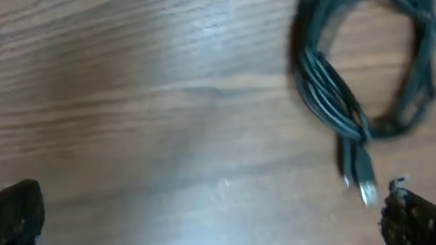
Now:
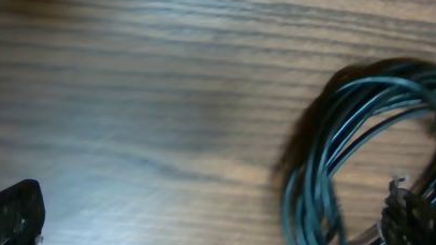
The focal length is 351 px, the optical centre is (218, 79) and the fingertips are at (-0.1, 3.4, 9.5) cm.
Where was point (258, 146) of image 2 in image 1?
[269, 59]
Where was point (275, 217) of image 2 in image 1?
[305, 108]
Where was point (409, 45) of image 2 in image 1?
out of view
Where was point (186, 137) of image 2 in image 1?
[219, 67]
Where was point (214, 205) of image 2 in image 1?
[258, 110]
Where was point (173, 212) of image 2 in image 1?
[232, 121]
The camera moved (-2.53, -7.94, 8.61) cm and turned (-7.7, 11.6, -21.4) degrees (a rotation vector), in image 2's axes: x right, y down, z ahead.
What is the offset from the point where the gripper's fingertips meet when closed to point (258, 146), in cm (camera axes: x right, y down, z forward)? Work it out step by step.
Match in image 1: (269, 59)
Lens distortion: small
Corrected for the turn = (269, 59) rotated by (7.7, -11.6, 21.4) degrees = (212, 19)
Disparity in y = 19 - 146 = -127 px
Pixels from centre = 19 - 79 = -60 px
Depth = (focal length * move down - pixels from centre * move ahead) / disparity = (351 * (-7.94) - (-60) * 8.61) / (-127) = (-2786.94 - (-516.6)) / (-127) = -2270.34 / (-127) = 17.9 cm
Right of the camera = (x - centre x) * depth / focal length = (258 - 218) * 17.9 / 351 = 2.0 cm
Down from the camera = (y - centre y) * depth / focal length = (146 - 79) * 17.9 / 351 = 3.4 cm
Offset = (right, down, depth) - fingertips = (2.0, 3.4, 17.9) - (-0.1, 3.4, 9.5) = (2.1, 0.0, 8.4) cm
Between the fingers? no
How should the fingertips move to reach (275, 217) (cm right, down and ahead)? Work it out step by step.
Match in image 1: (305, 108)
Lens distortion: small
Corrected for the turn = (305, 108) rotated by (7.7, -11.6, 21.4) degrees = (226, 77)
Disparity in y = 77 - 217 = -140 px
Pixels from centre = 77 - 79 = -2 px
Depth = (focal length * move down - pixels from centre * move ahead) / disparity = (351 * (-7.94) - (-2) * 8.61) / (-140) = (-2786.94 - (-17.22)) / (-140) = -2769.72 / (-140) = 19.8 cm
Right of the camera = (x - centre x) * depth / focal length = (275 - 218) * 19.8 / 351 = 3.2 cm
Down from the camera = (y - centre y) * depth / focal length = (217 - 79) * 19.8 / 351 = 7.8 cm
Offset = (right, down, depth) - fingertips = (3.2, 7.8, 19.8) - (-0.1, 3.4, 9.5) = (3.3, 4.4, 10.3) cm
Between the fingers? no
